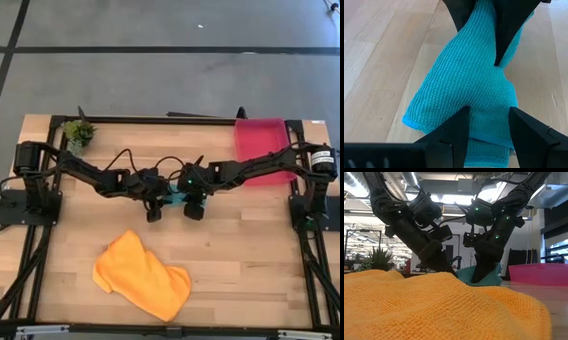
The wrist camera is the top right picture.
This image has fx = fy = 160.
- Where is the teal towel at x=464, y=82 left-right relative to the gripper fingers, and how far? (in meters) No need to be exact.
- Left 0.02 m
- depth of the teal towel at x=464, y=82
(in meters) No need to be exact.
- 0.10 m
- Teleop check: in the wrist view, should I jog up or down to line up with the teal towel at x=464, y=82, and how far? (in meters) No need to be exact.
- Up 0.02 m
